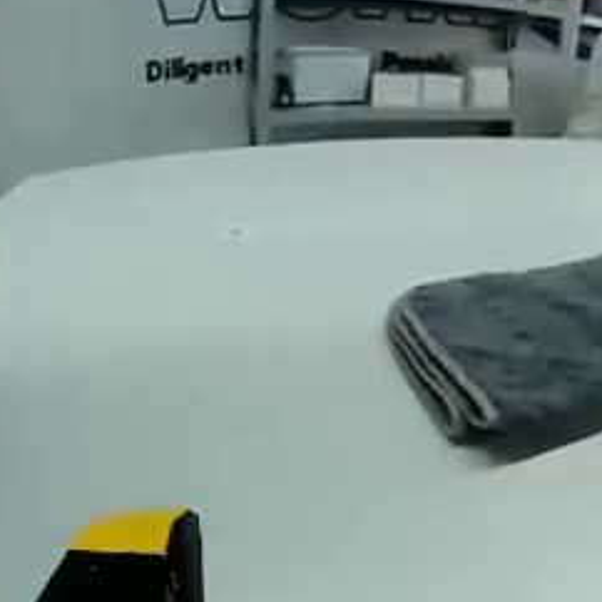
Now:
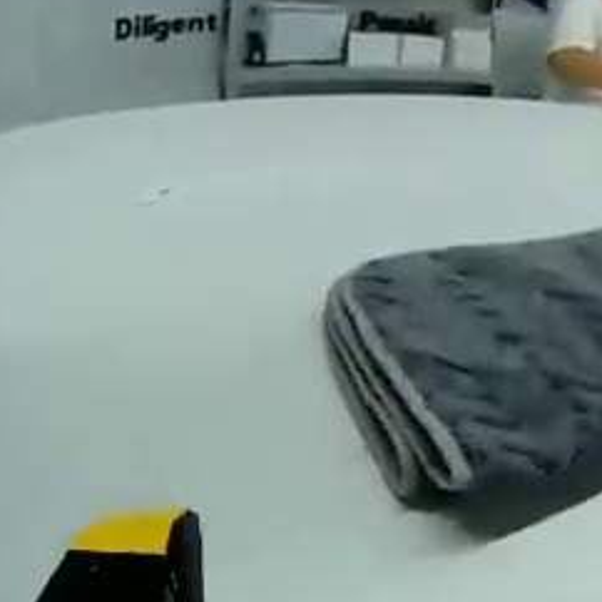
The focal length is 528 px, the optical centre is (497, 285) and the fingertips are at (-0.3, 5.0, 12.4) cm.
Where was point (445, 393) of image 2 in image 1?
[478, 370]
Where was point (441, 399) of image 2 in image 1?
[476, 373]
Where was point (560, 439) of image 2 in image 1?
[557, 396]
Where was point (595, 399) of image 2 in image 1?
[582, 373]
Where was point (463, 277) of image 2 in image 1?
[488, 295]
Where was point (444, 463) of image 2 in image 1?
[480, 412]
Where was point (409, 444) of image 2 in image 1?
[456, 403]
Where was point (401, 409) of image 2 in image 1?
[450, 381]
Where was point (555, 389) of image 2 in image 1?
[553, 366]
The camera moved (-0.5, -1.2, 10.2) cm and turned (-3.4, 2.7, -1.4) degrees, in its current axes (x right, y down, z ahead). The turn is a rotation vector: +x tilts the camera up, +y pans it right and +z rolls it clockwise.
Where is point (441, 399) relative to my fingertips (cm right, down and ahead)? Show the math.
In image 1: (476, 373)
Lens distortion: small
With the camera's turn undone = (476, 373) rotated by (3.4, -2.7, 1.4) degrees = (450, 340)
Shift in y = 340 - 399 = -59 px
Pixels from centre = 340 - 285 = 55 px
Depth = (focal length * move down - pixels from centre * move ahead) / shift = (528 * (-1.2) - 55 * 10.2) / (-59) = (-633.6 - 561) / (-59) = -1194.6 / (-59) = 20.2 cm
Right of the camera = (x - centre x) * depth / focal length = (441 - 497) * 20.2 / 528 = -2.1 cm
Down from the camera = (y - centre y) * depth / focal length = (399 - 285) * 20.2 / 528 = 4.4 cm
Offset = (right, down, depth) - fingertips = (-2.1, 4.4, 20.2) - (-0.3, 5.0, 12.4) = (-1.8, -0.6, 7.8) cm
Is that point where the fingertips would close? no
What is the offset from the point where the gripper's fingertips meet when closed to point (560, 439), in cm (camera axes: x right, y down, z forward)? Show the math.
In image 1: (557, 396)
Lens distortion: small
With the camera's turn undone = (557, 396) rotated by (3.4, -2.7, 1.4) degrees = (529, 364)
Shift in y = 364 - 439 = -75 px
Pixels from centre = 364 - 285 = 79 px
Depth = (focal length * move down - pixels from centre * move ahead) / shift = (528 * (-1.2) - 79 * 10.2) / (-75) = (-633.6 - 805.8) / (-75) = -1439.4 / (-75) = 19.2 cm
Right of the camera: about 2.4 cm
Down from the camera: about 5.8 cm
Offset = (right, down, depth) - fingertips = (2.4, 5.8, 19.2) - (-0.3, 5.0, 12.4) = (2.7, 0.8, 6.8) cm
Is that point where the fingertips would close? no
